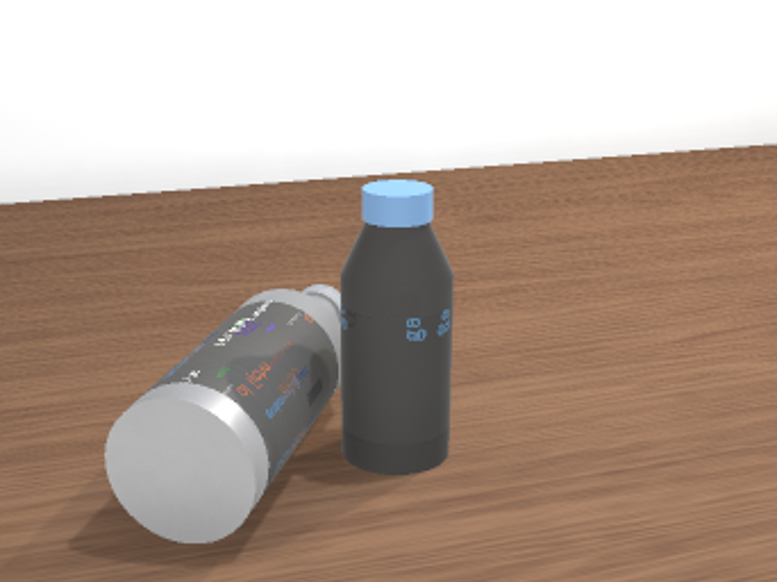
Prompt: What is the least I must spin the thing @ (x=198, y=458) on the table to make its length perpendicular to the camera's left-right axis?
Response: 14°.

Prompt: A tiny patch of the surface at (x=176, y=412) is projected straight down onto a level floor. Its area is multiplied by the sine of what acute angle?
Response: 1°.

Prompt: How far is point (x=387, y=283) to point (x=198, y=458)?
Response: 11 centimetres.

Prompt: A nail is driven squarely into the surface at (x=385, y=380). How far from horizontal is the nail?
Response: 0°.

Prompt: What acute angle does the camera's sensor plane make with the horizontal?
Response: 71°.

